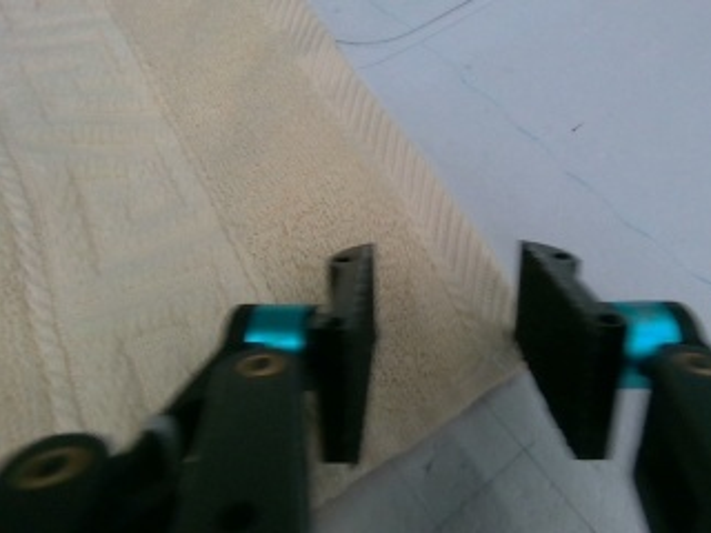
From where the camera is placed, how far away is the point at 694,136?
0.123m

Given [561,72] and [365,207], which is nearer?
[365,207]

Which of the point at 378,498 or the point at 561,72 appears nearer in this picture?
the point at 378,498

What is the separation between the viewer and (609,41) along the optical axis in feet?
0.458

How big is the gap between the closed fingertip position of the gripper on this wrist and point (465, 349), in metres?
0.021

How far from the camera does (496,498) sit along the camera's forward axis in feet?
0.316

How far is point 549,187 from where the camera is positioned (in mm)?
121

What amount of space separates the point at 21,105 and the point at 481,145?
0.141 meters

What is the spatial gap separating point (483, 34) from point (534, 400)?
4.45 inches

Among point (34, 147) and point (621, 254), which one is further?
point (34, 147)

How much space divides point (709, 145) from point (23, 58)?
0.211 m

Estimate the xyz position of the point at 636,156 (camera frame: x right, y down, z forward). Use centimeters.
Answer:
(7.5, -2.9, 12.2)

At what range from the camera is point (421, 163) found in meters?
0.121

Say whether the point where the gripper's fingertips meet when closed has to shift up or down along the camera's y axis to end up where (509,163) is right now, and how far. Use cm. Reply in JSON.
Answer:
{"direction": "up", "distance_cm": 3.4}

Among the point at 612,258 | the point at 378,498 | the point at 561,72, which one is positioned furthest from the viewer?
the point at 561,72

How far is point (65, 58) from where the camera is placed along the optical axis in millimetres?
165

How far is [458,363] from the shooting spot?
3.64 inches

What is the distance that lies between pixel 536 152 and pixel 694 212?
0.138 ft

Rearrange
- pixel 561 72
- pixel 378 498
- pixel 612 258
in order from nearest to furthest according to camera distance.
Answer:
1. pixel 378 498
2. pixel 612 258
3. pixel 561 72

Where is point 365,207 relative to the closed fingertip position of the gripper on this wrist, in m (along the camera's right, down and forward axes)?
(-0.016, -0.020, 0.002)

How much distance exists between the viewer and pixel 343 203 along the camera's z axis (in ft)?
0.379

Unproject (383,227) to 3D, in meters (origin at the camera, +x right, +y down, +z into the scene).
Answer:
(0.006, -0.009, 0.109)

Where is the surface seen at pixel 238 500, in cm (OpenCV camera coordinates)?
(-1.2, 2.4, 5.0)

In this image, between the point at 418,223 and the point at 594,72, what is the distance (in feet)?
0.257

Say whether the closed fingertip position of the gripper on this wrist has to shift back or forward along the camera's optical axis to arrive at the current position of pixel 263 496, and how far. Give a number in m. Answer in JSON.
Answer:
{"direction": "back", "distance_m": 0.061}

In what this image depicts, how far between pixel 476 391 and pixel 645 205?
6.9 centimetres

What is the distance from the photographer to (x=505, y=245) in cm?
10.7
